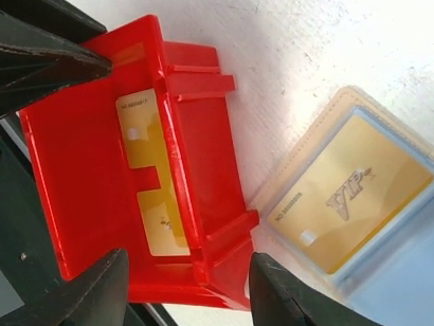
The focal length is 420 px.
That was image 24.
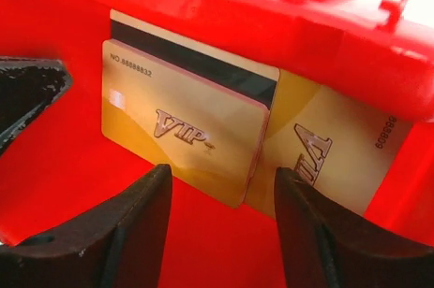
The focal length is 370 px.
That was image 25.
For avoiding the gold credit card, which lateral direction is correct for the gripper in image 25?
left
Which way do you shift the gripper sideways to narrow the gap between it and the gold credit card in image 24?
right
